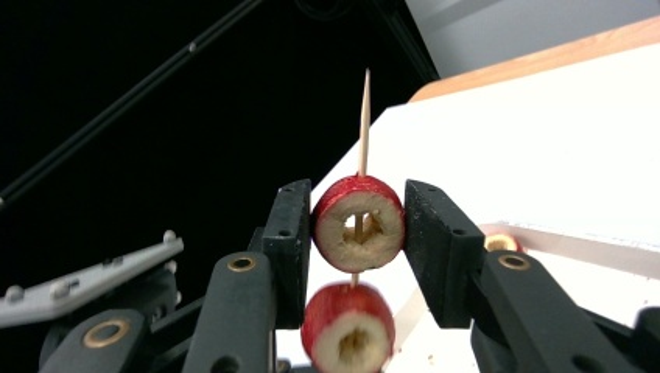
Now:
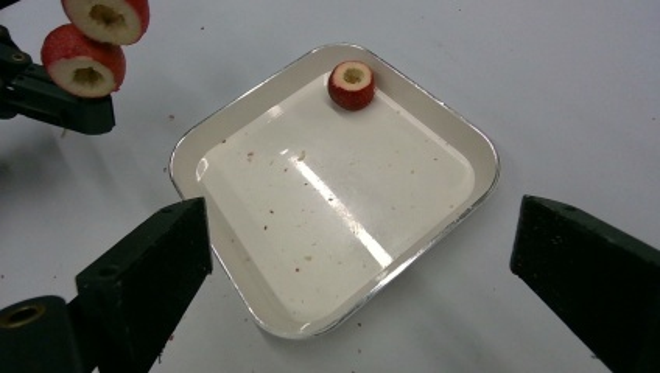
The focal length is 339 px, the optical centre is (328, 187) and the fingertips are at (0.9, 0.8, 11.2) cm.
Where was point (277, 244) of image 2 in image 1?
out of view
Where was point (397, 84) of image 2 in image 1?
[546, 239]
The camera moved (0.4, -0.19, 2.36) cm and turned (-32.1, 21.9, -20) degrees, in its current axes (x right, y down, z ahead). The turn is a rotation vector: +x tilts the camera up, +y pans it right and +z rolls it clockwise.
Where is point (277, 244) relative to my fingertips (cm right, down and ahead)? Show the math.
Same point in image 1: out of view, so can't triangulate
Depth by eye ~ 18.4 cm
Right of the camera = (x - centre x) * depth / focal length = (277 - 328) * 18.4 / 339 = -2.8 cm
Down from the camera = (y - centre y) * depth / focal length = (244 - 187) * 18.4 / 339 = 3.1 cm
Offset = (right, down, depth) - fingertips = (-2.8, 3.1, 18.4) - (0.9, 0.8, 11.2) = (-3.7, 2.3, 7.2) cm
Would the fingertips close on that exact spot? no
